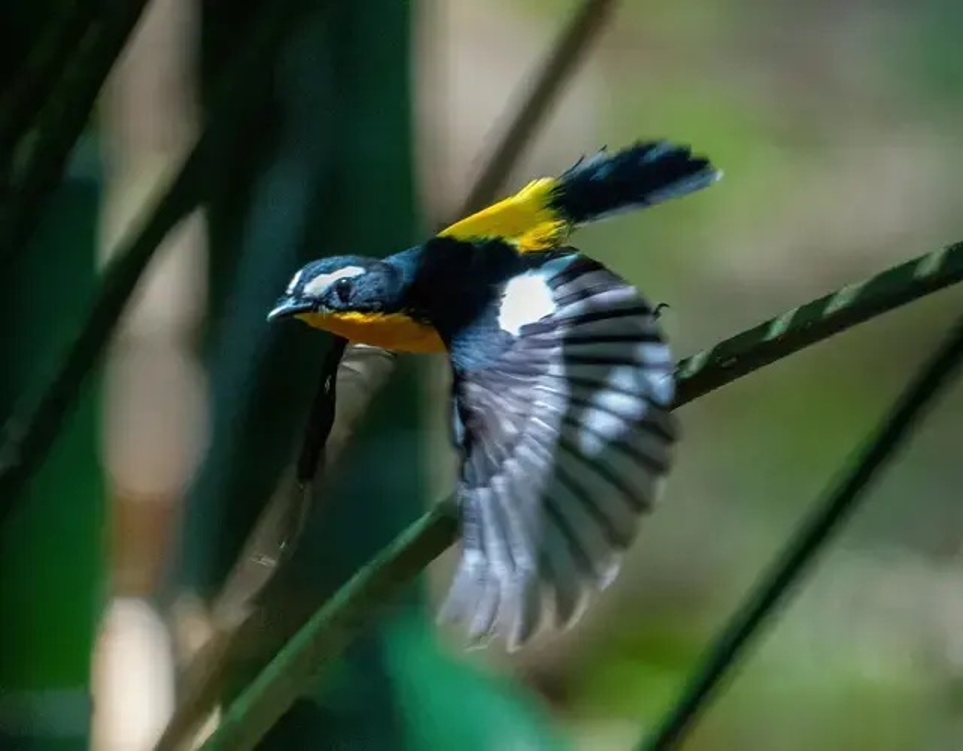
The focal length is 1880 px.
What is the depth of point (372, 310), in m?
0.478
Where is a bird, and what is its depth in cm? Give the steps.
Pixel: (530, 383)
Edge pixels: (521, 188), (543, 631)
Apparent span = sqrt((543 - 521)^2 + (631 - 188)^2) = 444 px
True span ≈ 10.5 cm
Distance = focal length * true span / apparent span = 1880 * 10.5 / 444 = 44.5 cm
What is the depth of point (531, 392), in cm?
44.6
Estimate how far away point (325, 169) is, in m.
0.655
